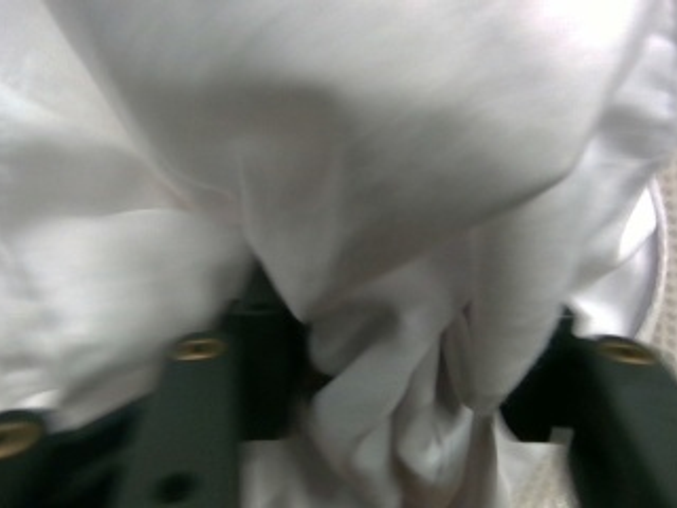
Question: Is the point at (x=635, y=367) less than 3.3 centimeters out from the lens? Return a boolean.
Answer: False

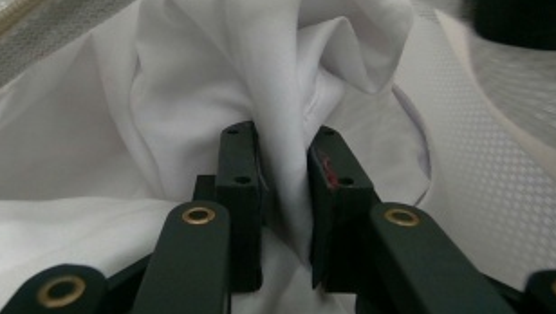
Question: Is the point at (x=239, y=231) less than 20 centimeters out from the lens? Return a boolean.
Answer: True

